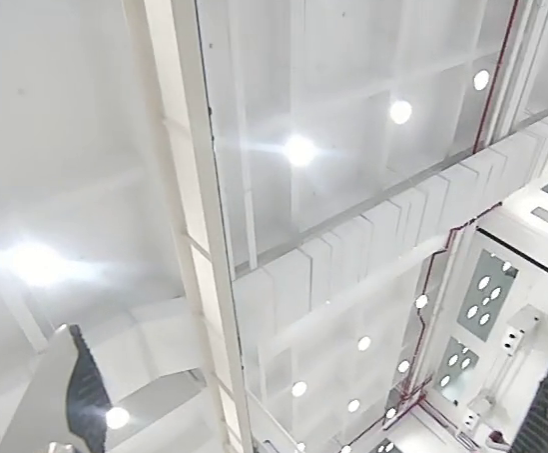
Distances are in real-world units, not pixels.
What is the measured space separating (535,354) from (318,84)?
14.362 ft

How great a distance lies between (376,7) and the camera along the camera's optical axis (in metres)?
4.007

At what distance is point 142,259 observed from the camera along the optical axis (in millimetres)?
3825

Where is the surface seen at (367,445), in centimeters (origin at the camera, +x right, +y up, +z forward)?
(132.5, -300.9, 628.8)

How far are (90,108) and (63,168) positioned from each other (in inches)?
16.73

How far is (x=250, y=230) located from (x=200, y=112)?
1.336 metres

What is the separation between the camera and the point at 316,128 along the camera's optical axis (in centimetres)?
416.6

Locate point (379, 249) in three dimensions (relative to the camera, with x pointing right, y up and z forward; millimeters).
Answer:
(1103, -221, 4932)

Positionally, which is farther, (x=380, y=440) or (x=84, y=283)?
(x=380, y=440)

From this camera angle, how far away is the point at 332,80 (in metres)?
4.068

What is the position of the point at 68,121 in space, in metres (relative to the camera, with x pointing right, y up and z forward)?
(-1.286, 0.661, 3.143)

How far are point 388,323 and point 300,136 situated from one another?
3047 millimetres

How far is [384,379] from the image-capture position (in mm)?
6556

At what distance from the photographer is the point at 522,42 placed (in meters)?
4.929

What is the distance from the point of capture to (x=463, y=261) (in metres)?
6.361

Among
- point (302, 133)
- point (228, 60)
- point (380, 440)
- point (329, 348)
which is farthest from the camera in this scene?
point (380, 440)

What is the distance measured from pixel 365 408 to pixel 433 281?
2043 mm

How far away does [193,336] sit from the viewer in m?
4.022

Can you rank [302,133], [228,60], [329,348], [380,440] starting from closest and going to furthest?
[228,60], [302,133], [329,348], [380,440]

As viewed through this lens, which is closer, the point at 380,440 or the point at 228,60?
the point at 228,60

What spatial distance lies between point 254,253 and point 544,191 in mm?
4363

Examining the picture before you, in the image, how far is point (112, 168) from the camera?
11.210 feet

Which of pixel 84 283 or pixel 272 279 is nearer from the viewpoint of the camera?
pixel 84 283
